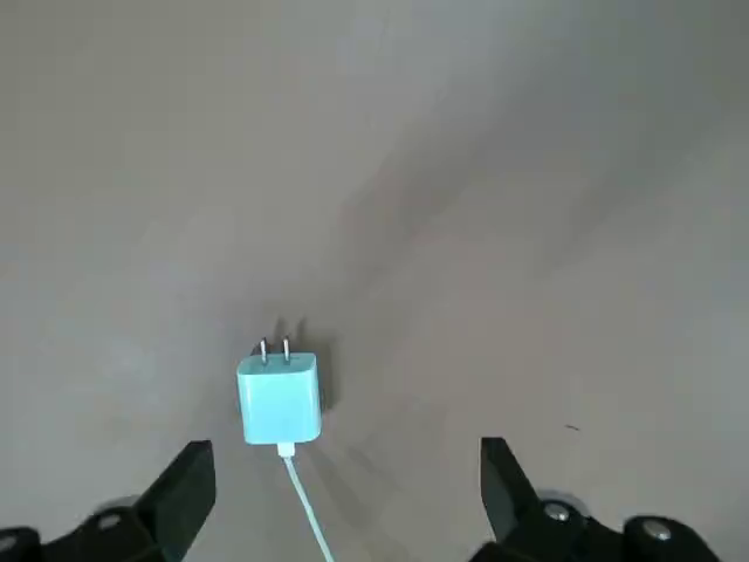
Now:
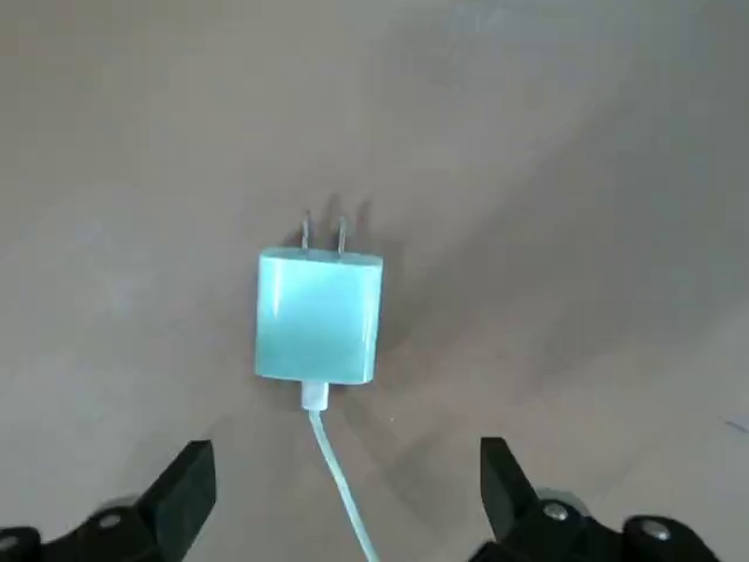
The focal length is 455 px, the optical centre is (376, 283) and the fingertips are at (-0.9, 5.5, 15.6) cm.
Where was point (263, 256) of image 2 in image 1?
[239, 374]
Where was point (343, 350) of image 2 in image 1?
[299, 422]
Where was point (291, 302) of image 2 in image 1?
[261, 399]
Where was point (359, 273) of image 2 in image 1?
[300, 376]
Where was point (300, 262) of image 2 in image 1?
[262, 376]
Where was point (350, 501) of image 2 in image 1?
[313, 520]
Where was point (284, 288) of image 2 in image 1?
[255, 391]
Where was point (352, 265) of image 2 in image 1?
[294, 372]
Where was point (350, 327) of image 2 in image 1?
[301, 408]
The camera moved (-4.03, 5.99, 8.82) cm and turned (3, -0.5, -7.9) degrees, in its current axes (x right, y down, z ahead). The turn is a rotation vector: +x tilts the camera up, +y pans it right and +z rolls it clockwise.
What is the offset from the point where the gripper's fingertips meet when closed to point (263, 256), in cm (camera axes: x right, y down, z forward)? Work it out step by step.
In image 1: (239, 374)
Lens distortion: small
With the camera's turn undone = (239, 374) rotated by (-3, 0.5, 7.9) degrees = (229, 379)
Shift in y = 379 - 256 = 123 px
Pixels from centre = 379 - 283 = 96 px
Depth = (focal length * move down - pixels from centre * move ahead) / shift = (455 * 5.99 - 96 * 8.82) / 123 = (2725.45 - 846.72) / 123 = 1878.73 / 123 = 15.3 cm
Right of the camera = (x - centre x) * depth / focal length = (263 - 376) * 15.3 / 455 = -3.8 cm
Down from the camera = (y - centre y) * depth / focal length = (256 - 283) * 15.3 / 455 = -0.9 cm
From the fingertips = (right, down, depth) - fingertips = (-3.8, -0.9, 15.3) - (-0.9, 5.5, 15.6) = (-2.9, -6.4, -0.3) cm
Between the fingers? no
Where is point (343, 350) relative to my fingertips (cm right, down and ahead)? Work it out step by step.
In image 1: (299, 422)
Lens distortion: small
With the camera's turn undone = (299, 422) rotated by (-3, 0.5, 7.9) degrees = (281, 436)
Shift in y = 436 - 350 = 86 px
Pixels from centre = 436 - 283 = 153 px
Depth = (focal length * move down - pixels from centre * move ahead) / shift = (455 * 5.99 - 153 * 8.82) / 86 = (2725.45 - 1349.46) / 86 = 1375.99 / 86 = 16.0 cm
Right of the camera = (x - centre x) * depth / focal length = (343 - 376) * 16.0 / 455 = -1.2 cm
Down from the camera = (y - centre y) * depth / focal length = (350 - 283) * 16.0 / 455 = 2.4 cm
From the fingertips = (right, down, depth) - fingertips = (-1.2, 2.4, 16.0) - (-0.9, 5.5, 15.6) = (-0.3, -3.1, 0.4) cm
Between the fingers? no
